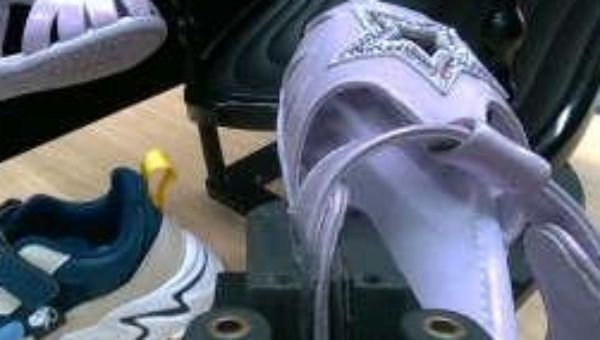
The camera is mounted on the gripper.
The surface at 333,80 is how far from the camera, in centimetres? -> 12.2
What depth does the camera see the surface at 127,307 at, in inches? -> 11.8
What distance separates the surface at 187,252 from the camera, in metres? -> 0.325
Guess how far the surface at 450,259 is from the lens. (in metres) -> 0.125
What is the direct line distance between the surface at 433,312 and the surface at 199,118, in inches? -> 12.7
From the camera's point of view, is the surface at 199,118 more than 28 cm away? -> Yes.
